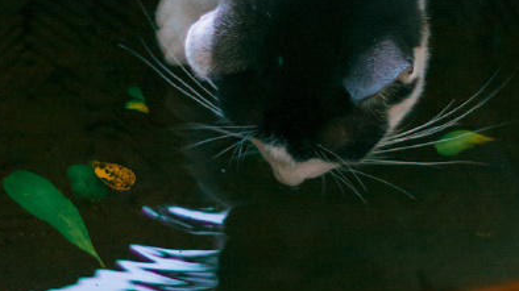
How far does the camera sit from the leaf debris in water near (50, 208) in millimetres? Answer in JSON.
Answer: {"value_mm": 707}
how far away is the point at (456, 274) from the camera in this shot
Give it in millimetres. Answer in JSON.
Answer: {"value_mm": 712}
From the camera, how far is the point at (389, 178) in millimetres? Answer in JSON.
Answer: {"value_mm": 761}
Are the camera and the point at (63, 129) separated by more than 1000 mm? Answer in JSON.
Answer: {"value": false}
